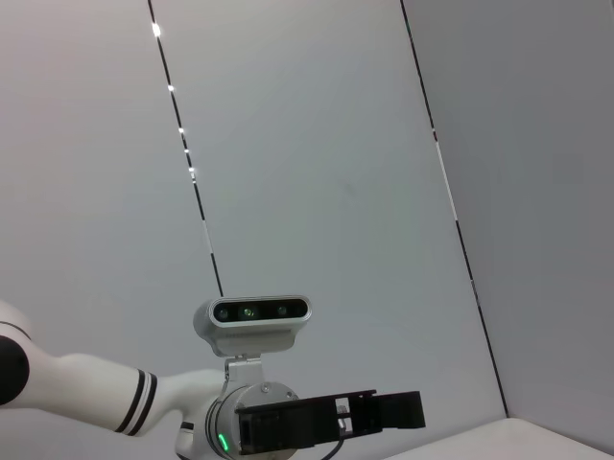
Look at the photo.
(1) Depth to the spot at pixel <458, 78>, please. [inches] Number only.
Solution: 34.8
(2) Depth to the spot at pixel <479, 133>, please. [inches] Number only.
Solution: 34.0
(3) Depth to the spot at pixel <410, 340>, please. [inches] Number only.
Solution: 37.2
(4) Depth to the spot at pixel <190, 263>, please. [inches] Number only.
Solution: 34.5
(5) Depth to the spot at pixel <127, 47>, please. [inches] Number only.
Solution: 34.7
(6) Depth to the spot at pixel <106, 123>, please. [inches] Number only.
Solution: 34.1
